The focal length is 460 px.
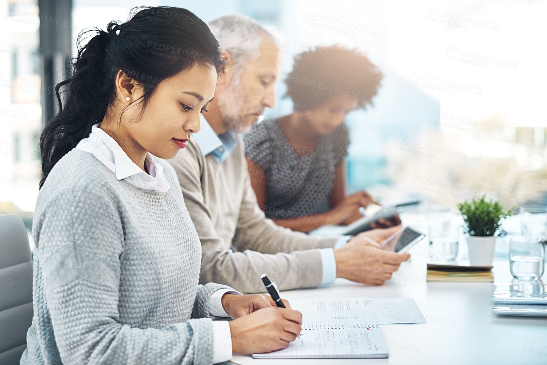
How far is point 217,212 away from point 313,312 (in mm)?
515

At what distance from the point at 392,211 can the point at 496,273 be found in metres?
0.52

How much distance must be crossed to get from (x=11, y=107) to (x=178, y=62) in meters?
1.95

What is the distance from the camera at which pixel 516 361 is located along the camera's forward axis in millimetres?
800

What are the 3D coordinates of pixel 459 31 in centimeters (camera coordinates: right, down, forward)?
(151, -123, 377)

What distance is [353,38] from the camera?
404 cm

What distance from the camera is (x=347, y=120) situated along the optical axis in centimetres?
349

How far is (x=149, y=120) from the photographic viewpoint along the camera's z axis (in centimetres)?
85

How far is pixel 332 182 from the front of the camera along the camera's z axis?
8.25ft

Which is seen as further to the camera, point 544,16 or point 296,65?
point 544,16

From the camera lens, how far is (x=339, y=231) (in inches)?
76.9

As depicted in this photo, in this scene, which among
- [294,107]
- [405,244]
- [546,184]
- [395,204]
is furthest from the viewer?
[546,184]

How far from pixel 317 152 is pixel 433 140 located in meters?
1.89

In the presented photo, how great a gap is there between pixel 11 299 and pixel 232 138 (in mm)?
831

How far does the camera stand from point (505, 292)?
1127 millimetres

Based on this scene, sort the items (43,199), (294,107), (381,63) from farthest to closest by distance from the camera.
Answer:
(381,63) → (294,107) → (43,199)

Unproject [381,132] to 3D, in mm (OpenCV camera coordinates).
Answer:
(939, -438, 4039)

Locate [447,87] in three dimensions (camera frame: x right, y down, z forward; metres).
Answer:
(1.40, -0.77, 3.74)

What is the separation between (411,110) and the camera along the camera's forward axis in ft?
13.2

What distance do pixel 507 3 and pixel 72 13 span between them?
9.91ft

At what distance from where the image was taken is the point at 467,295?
1173 mm

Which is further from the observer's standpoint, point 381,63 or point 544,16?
point 381,63

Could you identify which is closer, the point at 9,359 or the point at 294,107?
the point at 9,359
